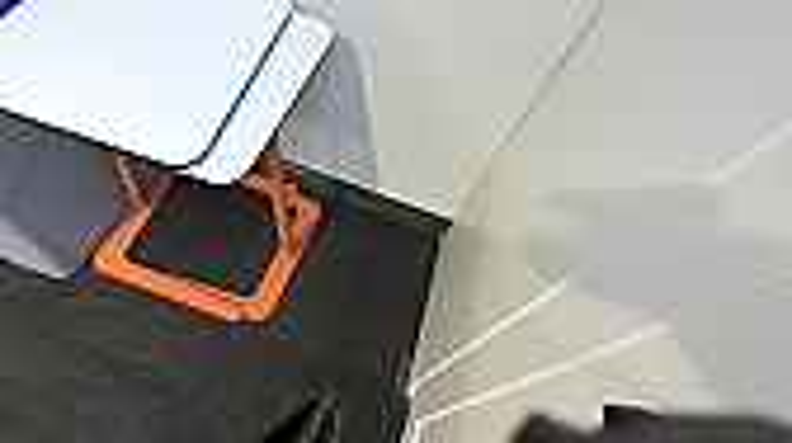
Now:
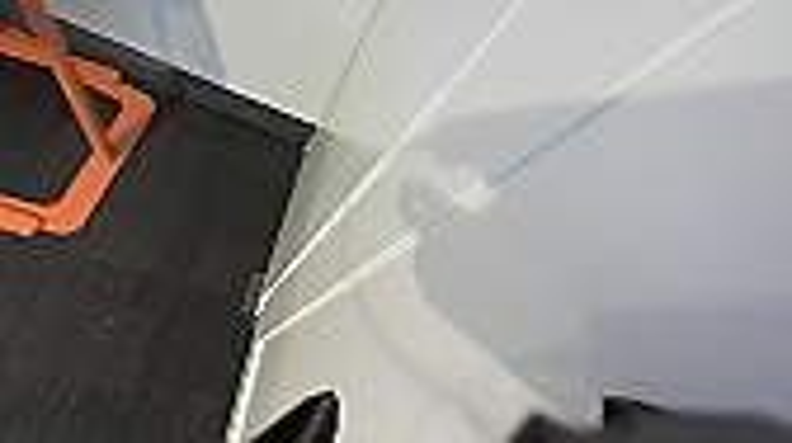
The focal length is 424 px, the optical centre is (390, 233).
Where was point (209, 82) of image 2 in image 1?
[367, 190]
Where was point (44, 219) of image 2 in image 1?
[245, 307]
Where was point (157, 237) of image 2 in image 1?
[326, 323]
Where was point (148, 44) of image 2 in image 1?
[320, 163]
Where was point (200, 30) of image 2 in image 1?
[363, 151]
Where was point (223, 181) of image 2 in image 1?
[375, 272]
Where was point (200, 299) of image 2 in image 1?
[360, 379]
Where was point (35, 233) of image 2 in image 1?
[240, 319]
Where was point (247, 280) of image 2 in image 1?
[398, 363]
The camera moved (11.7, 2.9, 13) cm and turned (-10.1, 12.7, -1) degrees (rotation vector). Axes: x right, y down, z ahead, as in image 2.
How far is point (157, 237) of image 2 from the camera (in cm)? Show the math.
Same point in image 1: (326, 323)
Lens distortion: small
With the camera's turn undone = (326, 323) rotated by (10.1, -12.7, 1) degrees = (226, 248)
Shift in x = 226 - 157 = 69 px
Pixels from centre = 226 - 390 = -164 px
Depth = (focal length * move right - pixels from centre * move ahead) / shift = (424 * 11.7 - (-164) * 13) / 69 = (4960.8 - (-2132)) / 69 = 7092.8 / 69 = 102.8 cm
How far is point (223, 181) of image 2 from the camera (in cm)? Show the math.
Same point in image 1: (375, 272)
Lens distortion: small
With the camera's turn undone = (375, 272) rotated by (10.1, -12.7, 1) degrees = (278, 196)
Shift in x = 278 - 223 = 55 px
Pixels from centre = 278 - 390 = -112 px
Depth = (focal length * move right - pixels from centre * move ahead) / shift = (424 * 11.7 - (-112) * 13) / 55 = (4960.8 - (-1456)) / 55 = 6416.8 / 55 = 116.7 cm
